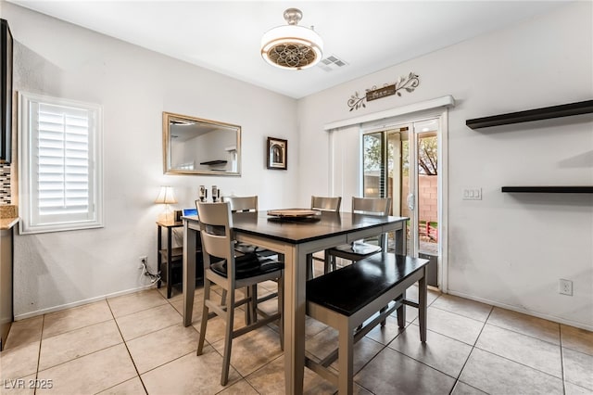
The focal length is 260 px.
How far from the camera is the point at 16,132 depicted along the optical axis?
2242 mm

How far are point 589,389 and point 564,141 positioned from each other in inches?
73.6

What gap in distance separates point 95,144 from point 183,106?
1.06m

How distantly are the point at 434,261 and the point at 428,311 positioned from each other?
29.8 inches

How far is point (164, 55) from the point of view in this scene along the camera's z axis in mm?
3094

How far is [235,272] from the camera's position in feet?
5.47

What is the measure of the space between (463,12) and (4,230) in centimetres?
423

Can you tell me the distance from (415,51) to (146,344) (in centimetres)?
390

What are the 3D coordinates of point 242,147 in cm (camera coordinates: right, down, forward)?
(-80, -74, 385)

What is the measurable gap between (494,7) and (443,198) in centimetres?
182

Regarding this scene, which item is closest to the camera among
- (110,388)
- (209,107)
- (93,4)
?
(110,388)

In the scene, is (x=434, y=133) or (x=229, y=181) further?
(x=229, y=181)

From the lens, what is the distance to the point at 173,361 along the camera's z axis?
68.7 inches

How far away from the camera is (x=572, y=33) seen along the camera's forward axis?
2234mm

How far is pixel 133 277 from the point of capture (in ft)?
9.53

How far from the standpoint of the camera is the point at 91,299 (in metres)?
2.64

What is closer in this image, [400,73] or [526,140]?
[526,140]

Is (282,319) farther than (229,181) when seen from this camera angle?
No

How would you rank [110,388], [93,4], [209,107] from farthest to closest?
1. [209,107]
2. [93,4]
3. [110,388]

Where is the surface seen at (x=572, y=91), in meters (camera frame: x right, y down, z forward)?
(2.37, -0.91, 2.23)

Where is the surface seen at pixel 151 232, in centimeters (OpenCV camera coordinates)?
(-169, 40, 302)

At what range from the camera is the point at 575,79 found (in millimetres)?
2221

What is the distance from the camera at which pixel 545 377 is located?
63.4 inches
